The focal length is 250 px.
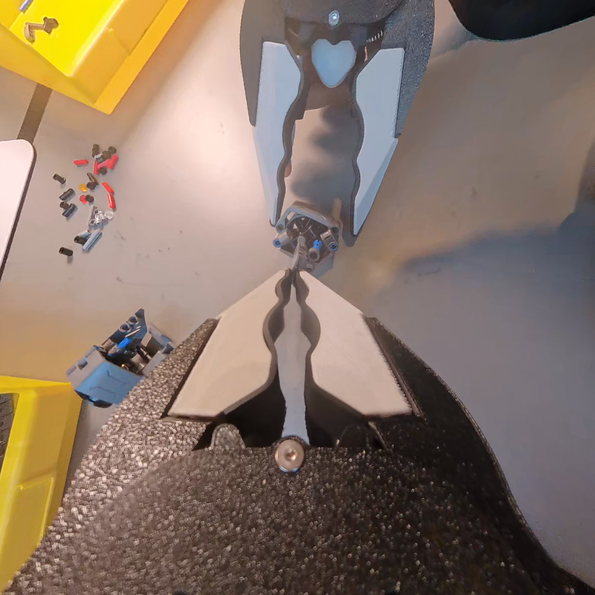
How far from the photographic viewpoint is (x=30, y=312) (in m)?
0.25

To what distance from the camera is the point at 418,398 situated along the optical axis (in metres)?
0.07

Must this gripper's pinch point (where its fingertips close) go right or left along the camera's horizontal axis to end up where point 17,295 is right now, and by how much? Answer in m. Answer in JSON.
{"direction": "left", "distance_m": 0.293}

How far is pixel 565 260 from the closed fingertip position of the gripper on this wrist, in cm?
18.4

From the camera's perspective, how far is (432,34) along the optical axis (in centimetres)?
12.8

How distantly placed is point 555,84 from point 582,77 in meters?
0.02

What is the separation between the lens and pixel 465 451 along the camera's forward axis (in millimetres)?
57

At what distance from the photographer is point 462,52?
213mm

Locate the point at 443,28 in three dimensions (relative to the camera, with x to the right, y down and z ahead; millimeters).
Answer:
(129, -238, 221)

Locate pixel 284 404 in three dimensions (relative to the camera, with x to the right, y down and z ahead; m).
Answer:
(-0.009, 0.080, 0.187)

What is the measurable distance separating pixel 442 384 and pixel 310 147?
0.739ft

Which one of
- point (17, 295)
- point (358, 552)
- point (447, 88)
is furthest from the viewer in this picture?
point (17, 295)

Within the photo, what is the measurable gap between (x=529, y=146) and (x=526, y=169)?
19 millimetres

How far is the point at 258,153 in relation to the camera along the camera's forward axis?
0.550ft

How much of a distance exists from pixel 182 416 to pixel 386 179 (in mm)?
218

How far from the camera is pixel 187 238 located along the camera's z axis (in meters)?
0.23

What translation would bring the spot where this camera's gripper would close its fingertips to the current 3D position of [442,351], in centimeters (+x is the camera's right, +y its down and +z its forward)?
(10.1, 5.3, 2.2)

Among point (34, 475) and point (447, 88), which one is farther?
point (447, 88)

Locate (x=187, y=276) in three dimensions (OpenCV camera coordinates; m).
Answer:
(-0.100, -0.019, 0.227)

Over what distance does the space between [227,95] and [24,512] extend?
1.244 ft

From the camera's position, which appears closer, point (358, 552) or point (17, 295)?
point (358, 552)

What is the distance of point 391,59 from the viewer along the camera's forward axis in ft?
0.44

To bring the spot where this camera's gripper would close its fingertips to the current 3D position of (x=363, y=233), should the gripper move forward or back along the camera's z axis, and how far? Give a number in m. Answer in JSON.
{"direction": "forward", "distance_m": 0.050}

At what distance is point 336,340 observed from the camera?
3.43 inches

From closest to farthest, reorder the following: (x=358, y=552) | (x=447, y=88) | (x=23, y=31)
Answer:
(x=358, y=552), (x=447, y=88), (x=23, y=31)

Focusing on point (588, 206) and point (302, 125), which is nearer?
point (588, 206)

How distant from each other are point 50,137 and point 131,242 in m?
0.20
